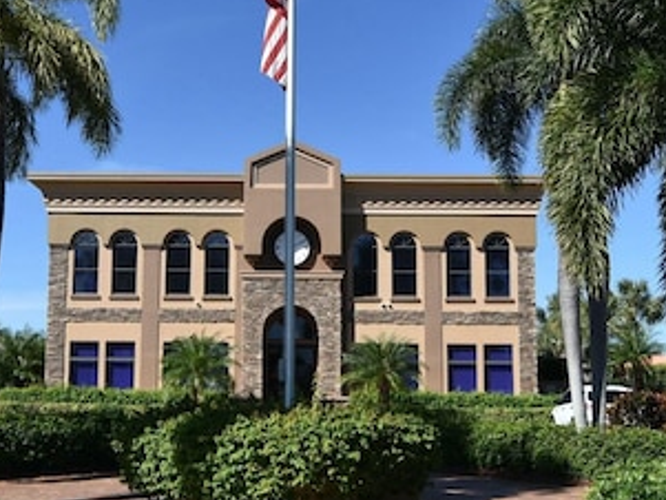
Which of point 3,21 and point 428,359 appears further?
point 428,359

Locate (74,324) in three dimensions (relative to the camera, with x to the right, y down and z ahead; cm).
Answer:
(-879, 252, 3297)

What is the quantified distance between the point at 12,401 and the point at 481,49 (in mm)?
18996

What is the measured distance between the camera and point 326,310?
32.3m

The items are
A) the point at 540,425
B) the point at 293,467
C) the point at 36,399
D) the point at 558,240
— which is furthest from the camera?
the point at 36,399

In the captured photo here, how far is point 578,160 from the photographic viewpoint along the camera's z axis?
11.9m

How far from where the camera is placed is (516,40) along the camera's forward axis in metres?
20.2

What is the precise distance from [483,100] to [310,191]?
12.9 m

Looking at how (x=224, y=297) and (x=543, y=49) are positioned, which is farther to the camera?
(x=224, y=297)

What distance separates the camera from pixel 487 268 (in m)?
33.9

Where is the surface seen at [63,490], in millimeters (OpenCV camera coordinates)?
(-3792, 3372, 13574)

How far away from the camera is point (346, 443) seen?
34.1 feet

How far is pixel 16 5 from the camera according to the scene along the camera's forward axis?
1737 cm

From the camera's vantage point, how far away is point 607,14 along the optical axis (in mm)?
11187

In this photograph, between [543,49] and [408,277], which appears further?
[408,277]

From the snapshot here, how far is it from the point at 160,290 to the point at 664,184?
2341 centimetres

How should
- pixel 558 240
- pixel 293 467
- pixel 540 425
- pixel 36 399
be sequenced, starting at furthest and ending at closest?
pixel 36 399 > pixel 540 425 > pixel 558 240 > pixel 293 467

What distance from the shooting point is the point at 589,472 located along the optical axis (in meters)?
14.8

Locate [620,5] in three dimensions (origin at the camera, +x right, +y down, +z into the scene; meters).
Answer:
(3.14, -2.67, 11.04)

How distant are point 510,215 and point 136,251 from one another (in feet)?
42.1

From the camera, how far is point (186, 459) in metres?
10.6

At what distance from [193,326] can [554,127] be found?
22.4 meters

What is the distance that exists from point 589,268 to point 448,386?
21.7m
